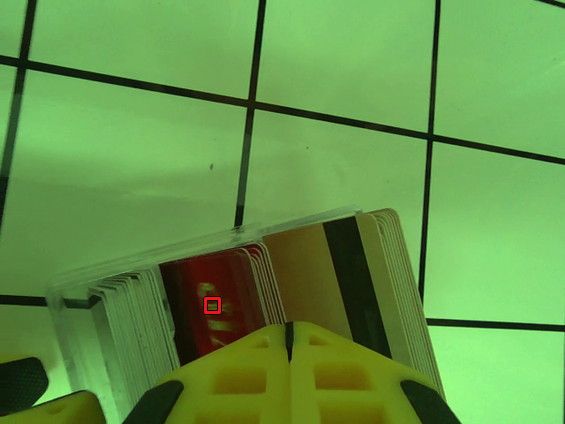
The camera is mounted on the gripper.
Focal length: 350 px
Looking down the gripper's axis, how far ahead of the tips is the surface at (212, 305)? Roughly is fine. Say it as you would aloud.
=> Sixteen millimetres
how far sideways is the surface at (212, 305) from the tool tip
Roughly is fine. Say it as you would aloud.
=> Twenty-three millimetres to the left
